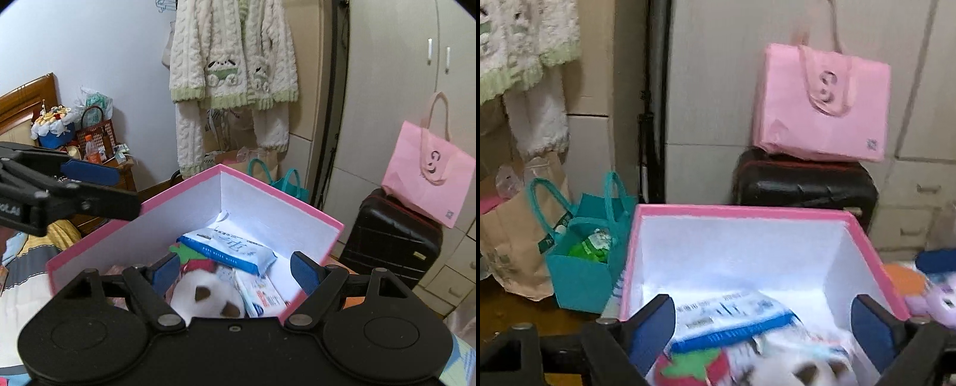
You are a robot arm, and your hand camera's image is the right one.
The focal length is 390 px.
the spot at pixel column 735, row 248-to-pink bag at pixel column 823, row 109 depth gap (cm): 51.4
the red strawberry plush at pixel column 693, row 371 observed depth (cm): 27.8
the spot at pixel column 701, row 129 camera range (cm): 102.7
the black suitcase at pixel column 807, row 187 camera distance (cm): 89.1
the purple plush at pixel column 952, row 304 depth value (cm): 35.6
